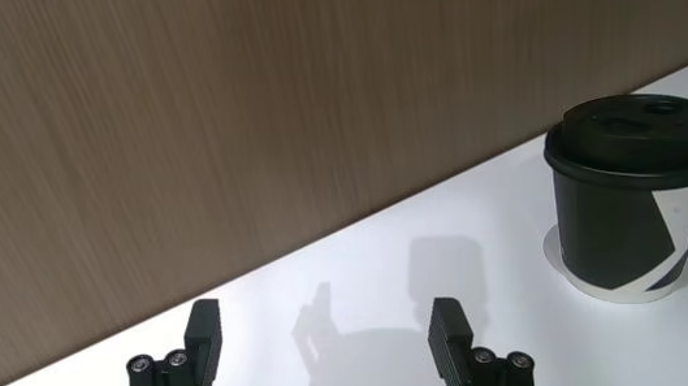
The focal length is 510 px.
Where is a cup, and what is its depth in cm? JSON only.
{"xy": [634, 200], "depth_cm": 25.6}
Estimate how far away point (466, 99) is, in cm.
45.2
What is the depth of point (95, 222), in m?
0.347
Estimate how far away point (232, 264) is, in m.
0.410
